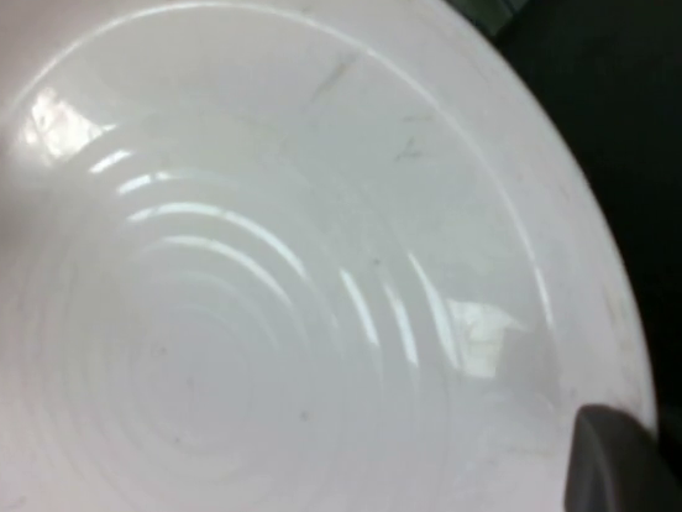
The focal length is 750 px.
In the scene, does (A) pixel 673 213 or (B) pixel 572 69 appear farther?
(B) pixel 572 69

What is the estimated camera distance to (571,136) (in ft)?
1.561

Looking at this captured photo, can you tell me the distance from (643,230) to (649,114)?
80 mm

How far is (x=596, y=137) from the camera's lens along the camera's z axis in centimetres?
46.5

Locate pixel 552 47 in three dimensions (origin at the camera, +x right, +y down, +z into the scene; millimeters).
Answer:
(145, -143, 519)

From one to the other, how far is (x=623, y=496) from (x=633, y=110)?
0.414 m

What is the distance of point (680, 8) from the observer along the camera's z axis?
47.9 centimetres

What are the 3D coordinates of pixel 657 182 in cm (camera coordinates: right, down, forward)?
(17.9, -4.2, 42.8)

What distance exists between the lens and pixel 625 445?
10.1 centimetres

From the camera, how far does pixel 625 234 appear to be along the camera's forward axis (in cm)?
42.4

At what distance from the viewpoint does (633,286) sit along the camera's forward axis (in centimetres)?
40.7

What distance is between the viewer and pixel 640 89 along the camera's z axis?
0.465 meters

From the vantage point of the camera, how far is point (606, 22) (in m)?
0.505

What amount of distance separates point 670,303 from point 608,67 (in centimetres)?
17.3
